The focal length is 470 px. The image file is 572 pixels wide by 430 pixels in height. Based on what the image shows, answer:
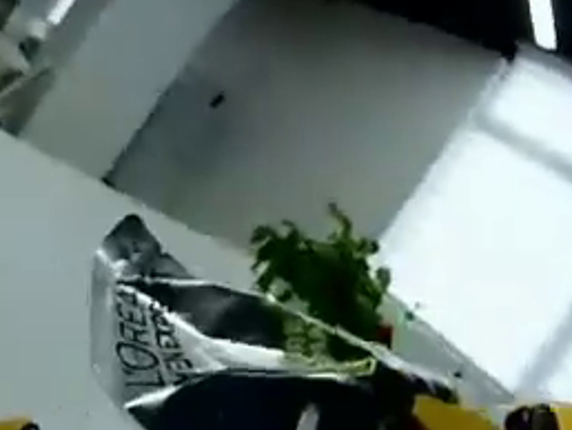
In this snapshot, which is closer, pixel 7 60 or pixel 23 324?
pixel 23 324

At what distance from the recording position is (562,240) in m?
2.22

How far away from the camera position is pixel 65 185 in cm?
104.1

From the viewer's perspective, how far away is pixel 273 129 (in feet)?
10.88

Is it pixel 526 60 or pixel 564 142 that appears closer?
pixel 564 142

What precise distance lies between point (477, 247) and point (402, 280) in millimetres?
465

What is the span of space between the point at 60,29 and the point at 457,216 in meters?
2.82

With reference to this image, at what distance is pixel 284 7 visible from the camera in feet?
12.17

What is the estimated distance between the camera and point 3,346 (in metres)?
0.42

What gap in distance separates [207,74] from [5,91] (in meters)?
2.41

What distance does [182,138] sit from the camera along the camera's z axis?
12.095 ft

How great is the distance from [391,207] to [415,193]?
6.53 inches

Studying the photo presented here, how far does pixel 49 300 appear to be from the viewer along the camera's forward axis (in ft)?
1.89

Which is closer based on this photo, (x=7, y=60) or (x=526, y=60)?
(x=7, y=60)

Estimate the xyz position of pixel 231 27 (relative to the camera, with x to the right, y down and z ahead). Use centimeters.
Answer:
(-47.5, -164.4, 389.1)

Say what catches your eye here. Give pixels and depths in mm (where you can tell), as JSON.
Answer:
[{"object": "crumpled silver tube", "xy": [222, 366]}, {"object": "green plant", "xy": [324, 269], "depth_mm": 1088}]

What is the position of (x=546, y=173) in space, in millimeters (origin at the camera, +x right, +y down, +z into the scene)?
(1471, -220, 2360)

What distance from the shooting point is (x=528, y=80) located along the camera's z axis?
8.396ft
